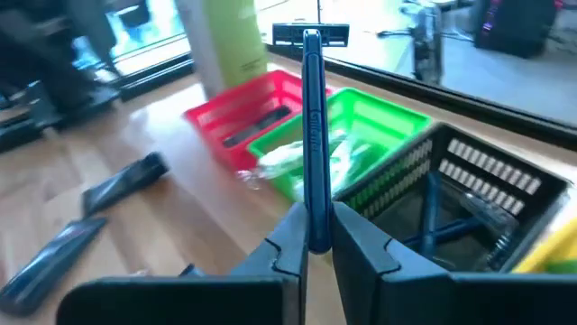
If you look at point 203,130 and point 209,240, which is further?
point 203,130

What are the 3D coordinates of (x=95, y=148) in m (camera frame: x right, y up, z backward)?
(-0.289, 0.019, -0.420)

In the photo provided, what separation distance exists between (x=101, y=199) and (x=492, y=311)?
37.4 cm

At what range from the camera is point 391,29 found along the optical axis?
278.3 centimetres

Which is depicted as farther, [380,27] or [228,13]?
[380,27]

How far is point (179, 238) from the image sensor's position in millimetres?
282

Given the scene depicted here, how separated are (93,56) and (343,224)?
0.886 ft

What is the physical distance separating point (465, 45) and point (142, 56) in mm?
2710

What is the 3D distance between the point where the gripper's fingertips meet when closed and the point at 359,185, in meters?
0.129

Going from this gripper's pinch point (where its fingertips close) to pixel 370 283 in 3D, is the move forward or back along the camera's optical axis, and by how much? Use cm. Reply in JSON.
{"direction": "back", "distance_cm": 4.7}

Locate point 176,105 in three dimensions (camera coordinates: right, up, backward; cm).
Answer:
(-19.9, 9.6, -49.2)

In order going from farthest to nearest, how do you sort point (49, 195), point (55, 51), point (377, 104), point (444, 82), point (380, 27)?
point (380, 27) → point (444, 82) → point (49, 195) → point (377, 104) → point (55, 51)

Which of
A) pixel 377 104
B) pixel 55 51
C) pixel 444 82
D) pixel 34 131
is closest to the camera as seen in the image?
pixel 55 51

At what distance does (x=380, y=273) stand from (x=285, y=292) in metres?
0.030

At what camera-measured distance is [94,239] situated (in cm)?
29.3

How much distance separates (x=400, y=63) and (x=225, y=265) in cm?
232.7

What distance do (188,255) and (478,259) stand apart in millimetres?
245

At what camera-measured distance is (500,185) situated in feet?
0.807

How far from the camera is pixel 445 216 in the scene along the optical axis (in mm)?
259

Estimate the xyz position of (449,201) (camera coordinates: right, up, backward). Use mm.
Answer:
(145, -37, -271)

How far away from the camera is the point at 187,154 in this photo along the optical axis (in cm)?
38.3

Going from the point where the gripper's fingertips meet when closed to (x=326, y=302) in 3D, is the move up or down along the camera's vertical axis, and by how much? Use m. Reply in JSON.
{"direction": "down", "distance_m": 0.088}

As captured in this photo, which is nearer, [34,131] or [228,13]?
[228,13]

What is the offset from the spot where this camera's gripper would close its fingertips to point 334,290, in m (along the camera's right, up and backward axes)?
(0.021, -0.082, -0.119)

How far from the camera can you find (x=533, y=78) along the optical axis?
1.985m

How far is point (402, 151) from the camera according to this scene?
0.845ft

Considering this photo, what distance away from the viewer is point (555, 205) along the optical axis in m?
0.196
